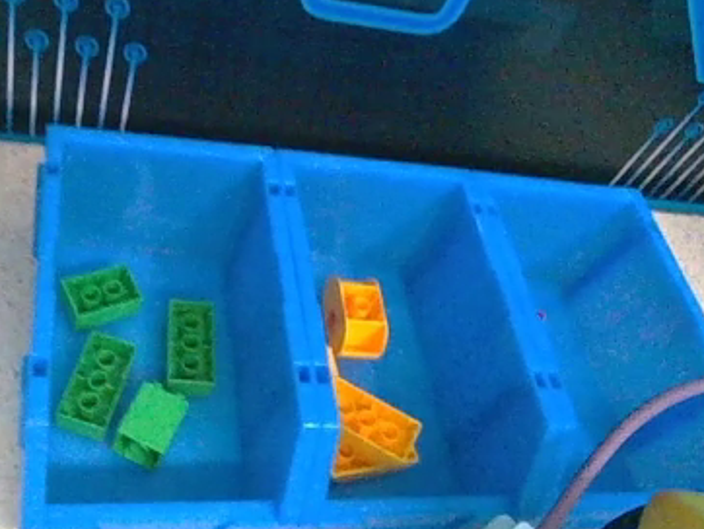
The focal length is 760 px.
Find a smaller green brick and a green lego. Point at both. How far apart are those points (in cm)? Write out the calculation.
Smaller green brick: pixel (98, 382), depth ≈ 48.9 cm
Green lego: pixel (150, 424), depth ≈ 46.3 cm
Offset in the image plane ≈ 4.3 cm
Depth offset = 48.9 - 46.3 = 2.6 cm
Straight-line distance = √(offset in the image plane² + depth offset²) = √(4.3² + 2.6²) = 5.0 cm
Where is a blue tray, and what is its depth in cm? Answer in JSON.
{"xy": [473, 284], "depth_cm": 52.8}
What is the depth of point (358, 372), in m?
0.56
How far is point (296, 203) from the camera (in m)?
0.50
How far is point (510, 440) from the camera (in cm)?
47.5
